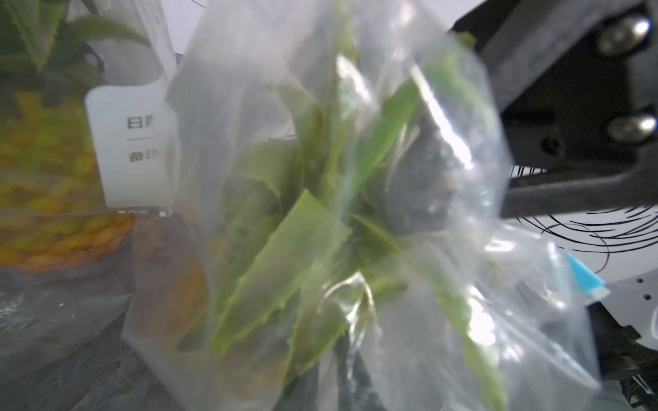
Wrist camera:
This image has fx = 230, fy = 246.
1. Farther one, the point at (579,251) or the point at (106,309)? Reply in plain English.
Probably the point at (579,251).
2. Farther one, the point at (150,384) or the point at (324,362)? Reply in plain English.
Probably the point at (150,384).
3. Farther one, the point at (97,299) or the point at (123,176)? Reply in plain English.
Probably the point at (97,299).
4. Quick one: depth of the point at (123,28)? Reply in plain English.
I'd estimate 9.4 centimetres.
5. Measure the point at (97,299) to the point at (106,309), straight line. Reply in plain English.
Estimated: 1.0 centimetres.
